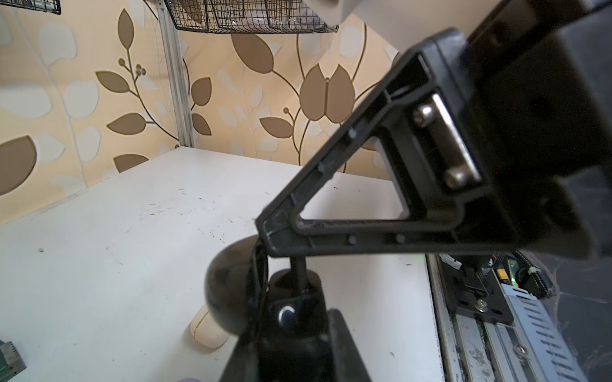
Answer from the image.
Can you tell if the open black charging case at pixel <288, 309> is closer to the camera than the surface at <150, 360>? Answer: yep
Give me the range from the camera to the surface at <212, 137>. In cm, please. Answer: 82.0 centimetres
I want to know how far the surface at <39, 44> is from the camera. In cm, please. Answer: 44.3 centimetres
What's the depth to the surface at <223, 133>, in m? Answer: 0.802 metres
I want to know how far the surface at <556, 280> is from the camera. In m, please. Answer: 0.371 metres
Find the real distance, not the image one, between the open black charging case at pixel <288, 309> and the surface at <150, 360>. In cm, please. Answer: 26.1 centimetres
